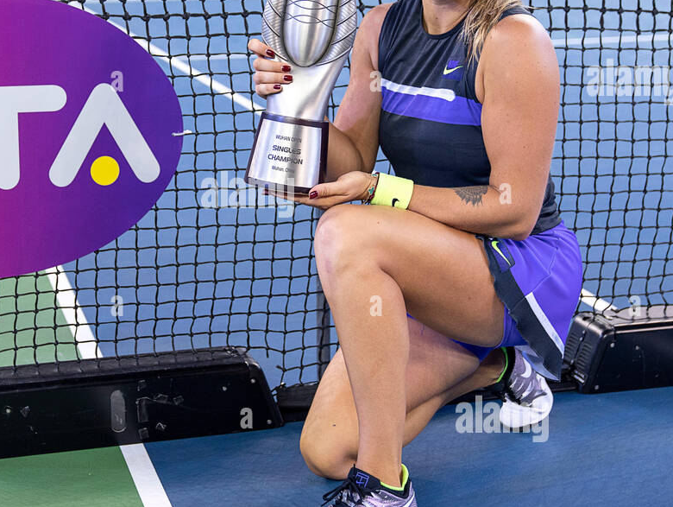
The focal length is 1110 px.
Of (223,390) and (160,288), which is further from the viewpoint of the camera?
(160,288)

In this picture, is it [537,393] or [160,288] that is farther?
[160,288]

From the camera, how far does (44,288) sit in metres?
4.65

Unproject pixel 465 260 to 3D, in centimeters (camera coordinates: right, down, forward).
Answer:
(33, 2, 289)

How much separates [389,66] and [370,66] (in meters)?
0.09

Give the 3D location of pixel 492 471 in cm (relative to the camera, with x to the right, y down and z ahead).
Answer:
(46, 64, 336)

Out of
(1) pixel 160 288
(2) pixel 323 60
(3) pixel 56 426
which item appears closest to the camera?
(2) pixel 323 60

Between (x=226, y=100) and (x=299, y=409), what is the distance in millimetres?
3824

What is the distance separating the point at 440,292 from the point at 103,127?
1144 millimetres

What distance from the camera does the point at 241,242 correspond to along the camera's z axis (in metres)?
3.71

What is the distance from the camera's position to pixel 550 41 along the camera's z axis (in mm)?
2846

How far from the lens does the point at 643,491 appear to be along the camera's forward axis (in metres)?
3.26

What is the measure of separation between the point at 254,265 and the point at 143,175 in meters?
0.86

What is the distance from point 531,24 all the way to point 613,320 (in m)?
1.48

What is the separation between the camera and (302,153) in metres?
2.82

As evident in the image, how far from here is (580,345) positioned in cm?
395

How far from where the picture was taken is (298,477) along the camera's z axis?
3.29 metres

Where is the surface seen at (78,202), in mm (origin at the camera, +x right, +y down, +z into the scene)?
(-784, -155, 3335)

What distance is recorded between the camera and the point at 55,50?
3174 millimetres

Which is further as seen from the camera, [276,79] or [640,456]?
[640,456]

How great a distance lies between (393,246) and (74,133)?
109 centimetres

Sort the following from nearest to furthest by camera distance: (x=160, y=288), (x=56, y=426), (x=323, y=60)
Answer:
(x=323, y=60)
(x=56, y=426)
(x=160, y=288)

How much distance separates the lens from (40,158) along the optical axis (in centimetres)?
323
